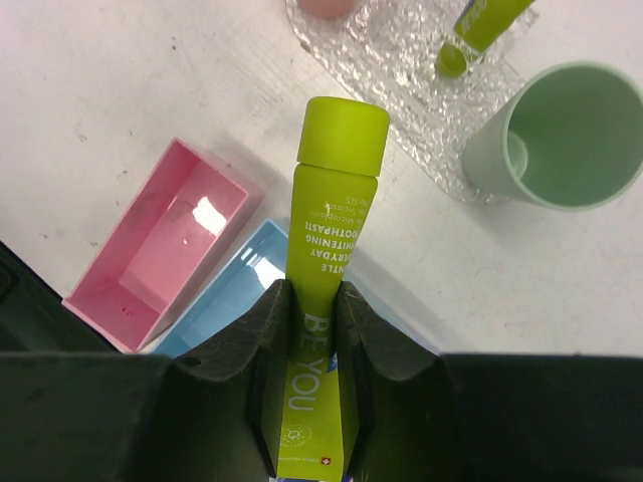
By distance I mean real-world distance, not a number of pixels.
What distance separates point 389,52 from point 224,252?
240mm

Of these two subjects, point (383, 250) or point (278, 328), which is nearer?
point (278, 328)

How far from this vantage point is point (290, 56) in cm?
36.4

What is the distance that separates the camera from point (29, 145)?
1.269 ft

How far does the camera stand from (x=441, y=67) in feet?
1.123

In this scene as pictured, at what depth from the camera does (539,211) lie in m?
0.366

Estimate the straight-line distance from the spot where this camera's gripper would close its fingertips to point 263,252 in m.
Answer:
0.238

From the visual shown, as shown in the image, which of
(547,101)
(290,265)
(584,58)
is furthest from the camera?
(584,58)

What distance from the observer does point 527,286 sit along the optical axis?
0.374 m

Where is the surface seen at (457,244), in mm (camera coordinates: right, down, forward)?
(131, 5, 373)

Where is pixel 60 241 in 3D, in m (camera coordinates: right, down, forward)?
(-0.261, 0.002, 0.395)

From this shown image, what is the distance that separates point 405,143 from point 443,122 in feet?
0.128

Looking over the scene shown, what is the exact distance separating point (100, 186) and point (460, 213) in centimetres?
34.9

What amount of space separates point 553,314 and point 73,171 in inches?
19.17

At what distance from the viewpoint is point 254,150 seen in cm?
37.5

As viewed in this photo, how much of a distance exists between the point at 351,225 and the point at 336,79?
0.909ft

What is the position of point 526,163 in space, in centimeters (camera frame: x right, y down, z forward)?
(18.9, -7.0, 35.8)

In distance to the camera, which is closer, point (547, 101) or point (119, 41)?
point (547, 101)

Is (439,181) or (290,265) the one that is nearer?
(290,265)

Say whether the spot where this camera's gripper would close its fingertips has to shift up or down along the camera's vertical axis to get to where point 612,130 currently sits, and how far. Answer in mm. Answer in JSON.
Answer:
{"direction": "up", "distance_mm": 89}

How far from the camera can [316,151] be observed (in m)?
0.123

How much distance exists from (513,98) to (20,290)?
475mm

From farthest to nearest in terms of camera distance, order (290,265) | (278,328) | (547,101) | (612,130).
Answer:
1. (547,101)
2. (612,130)
3. (290,265)
4. (278,328)

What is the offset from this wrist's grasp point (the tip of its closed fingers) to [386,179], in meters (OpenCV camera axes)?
(0.066, -0.075, 0.222)

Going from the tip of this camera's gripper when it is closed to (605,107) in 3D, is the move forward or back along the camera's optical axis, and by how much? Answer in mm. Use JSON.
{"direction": "forward", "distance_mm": 100}

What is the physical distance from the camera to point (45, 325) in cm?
40.4

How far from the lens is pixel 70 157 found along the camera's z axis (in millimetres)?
386
